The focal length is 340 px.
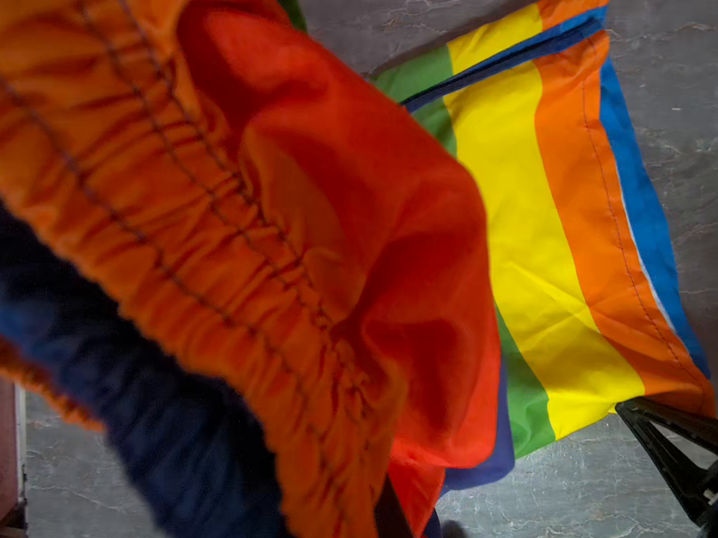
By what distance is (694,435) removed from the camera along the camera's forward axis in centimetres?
25.2

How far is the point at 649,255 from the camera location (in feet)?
0.948

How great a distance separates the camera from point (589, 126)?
0.904 feet

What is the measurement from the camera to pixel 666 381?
27.0 centimetres

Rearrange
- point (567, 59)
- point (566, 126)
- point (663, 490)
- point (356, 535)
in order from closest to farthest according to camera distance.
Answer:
1. point (356, 535)
2. point (567, 59)
3. point (566, 126)
4. point (663, 490)

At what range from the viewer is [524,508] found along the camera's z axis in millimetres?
337

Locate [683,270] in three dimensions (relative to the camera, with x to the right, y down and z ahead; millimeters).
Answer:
(272, 1, 303)

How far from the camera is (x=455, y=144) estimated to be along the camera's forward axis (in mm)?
274

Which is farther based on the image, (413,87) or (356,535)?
(413,87)

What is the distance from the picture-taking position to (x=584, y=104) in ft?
0.885

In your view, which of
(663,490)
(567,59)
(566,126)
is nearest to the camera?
(567,59)

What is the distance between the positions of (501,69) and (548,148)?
0.069m

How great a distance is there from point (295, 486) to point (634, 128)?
14.16 inches

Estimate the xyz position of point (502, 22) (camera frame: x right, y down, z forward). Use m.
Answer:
(0.106, -0.173, 0.257)

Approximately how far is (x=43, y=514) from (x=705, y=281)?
69.5cm

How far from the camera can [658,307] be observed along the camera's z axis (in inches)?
11.33

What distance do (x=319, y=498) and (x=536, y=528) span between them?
381 mm

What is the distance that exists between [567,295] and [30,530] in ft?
2.002

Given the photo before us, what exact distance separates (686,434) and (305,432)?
31.7cm

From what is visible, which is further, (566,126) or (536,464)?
(536,464)

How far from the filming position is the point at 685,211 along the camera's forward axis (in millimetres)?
297

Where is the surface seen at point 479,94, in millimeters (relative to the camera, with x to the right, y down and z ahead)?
(92, -127, 266)

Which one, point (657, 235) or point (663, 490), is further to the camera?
point (663, 490)
